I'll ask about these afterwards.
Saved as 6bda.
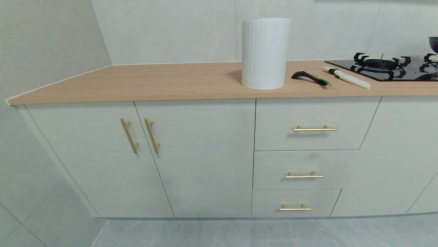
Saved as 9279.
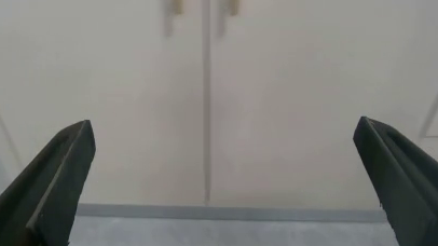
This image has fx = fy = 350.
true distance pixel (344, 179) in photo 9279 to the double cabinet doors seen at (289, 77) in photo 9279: 0.32 meters
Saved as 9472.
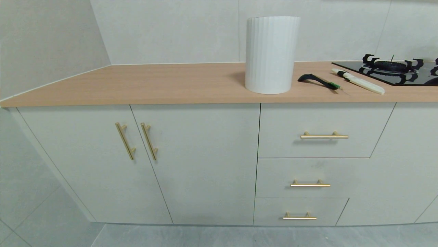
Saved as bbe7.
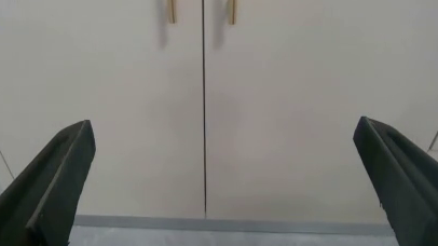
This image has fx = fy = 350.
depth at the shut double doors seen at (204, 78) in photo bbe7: 0.59 meters
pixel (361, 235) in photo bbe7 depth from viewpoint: 0.89 meters
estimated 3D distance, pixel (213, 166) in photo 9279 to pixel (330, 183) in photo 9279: 0.28 meters
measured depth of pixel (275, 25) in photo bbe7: 0.54 meters
